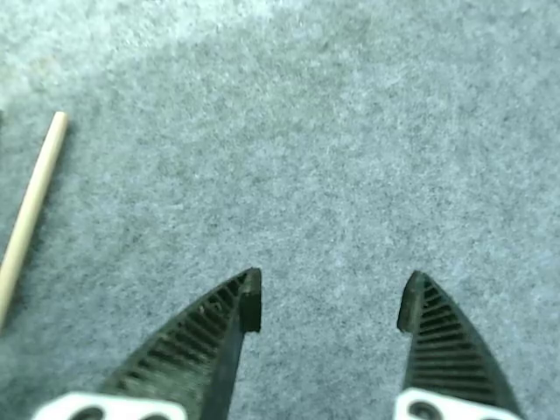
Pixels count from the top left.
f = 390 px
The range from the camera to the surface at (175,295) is 13.8 cm.
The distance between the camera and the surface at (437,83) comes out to 17.7 cm.
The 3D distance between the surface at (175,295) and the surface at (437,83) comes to 14.2 cm.
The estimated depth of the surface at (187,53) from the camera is 16.1 cm.
